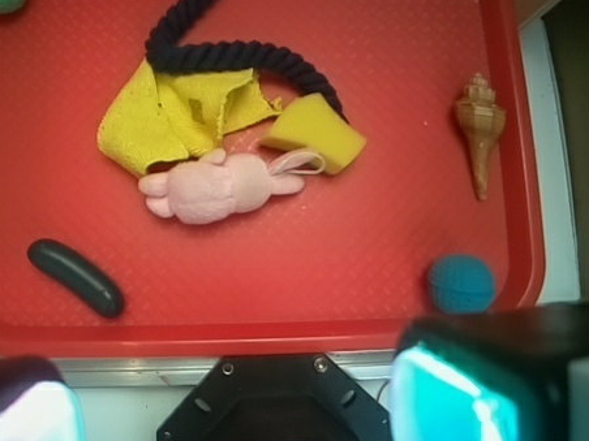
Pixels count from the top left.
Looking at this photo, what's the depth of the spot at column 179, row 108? Roughly 28.1 cm.
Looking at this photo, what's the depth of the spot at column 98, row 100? Roughly 28.5 cm.
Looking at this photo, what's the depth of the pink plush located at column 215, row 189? Roughly 25.0 cm.
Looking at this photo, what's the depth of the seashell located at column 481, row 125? Roughly 29.7 cm.
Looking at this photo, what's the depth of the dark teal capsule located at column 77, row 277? Roughly 25.7 cm.
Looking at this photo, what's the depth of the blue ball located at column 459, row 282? Roughly 27.2 cm.
